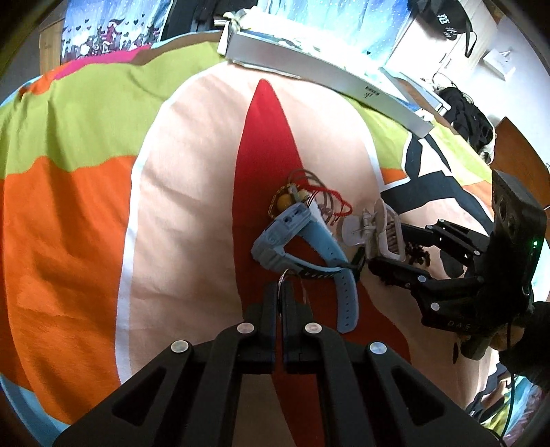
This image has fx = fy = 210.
Input: How far into the scene is the point at x=180, y=95, counting from the camera?
Output: Around 15 cm
Input: How far into the scene is the point at x=232, y=323, counting from the camera?
Output: Around 12 cm
Input: How far into the scene is the point at x=119, y=246, counting from the camera?
Output: Around 12 cm
Input: How far into the scene is the point at x=183, y=223, counting from the camera?
Output: Around 14 cm
Input: How far into the scene is the point at x=410, y=272, counting from the camera?
Output: Around 14 cm
Input: How far into the scene is the point at x=395, y=86, counting from the camera?
Output: Around 33 cm
Input: If I drew a straight line from the point at x=410, y=272 to the point at x=232, y=323, how long would it be?
Output: Around 14 cm
